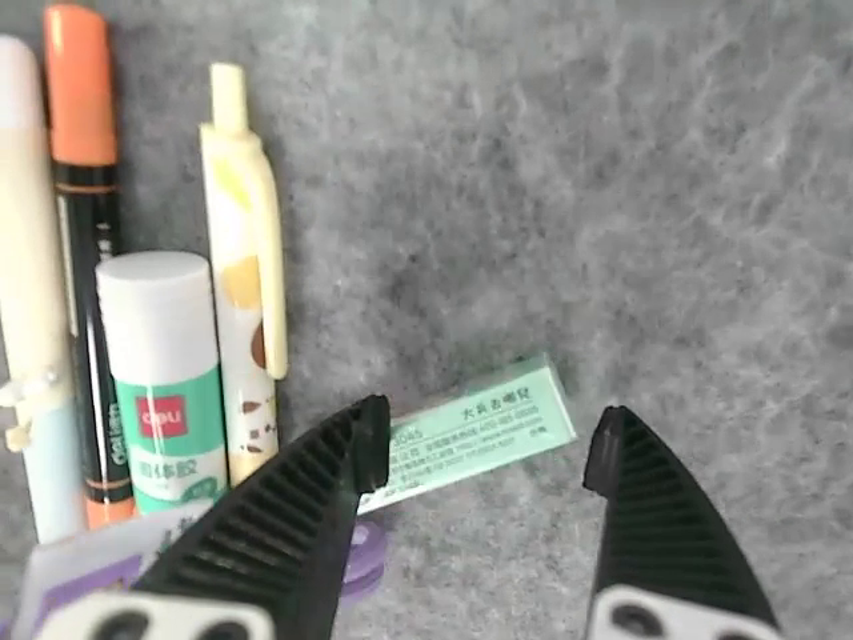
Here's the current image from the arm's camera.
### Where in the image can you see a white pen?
(28, 267)

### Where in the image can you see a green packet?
(493, 412)

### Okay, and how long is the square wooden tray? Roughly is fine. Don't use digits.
not in this picture

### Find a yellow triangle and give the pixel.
no yellow triangle in view

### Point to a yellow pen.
(245, 267)

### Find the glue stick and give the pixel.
(160, 388)

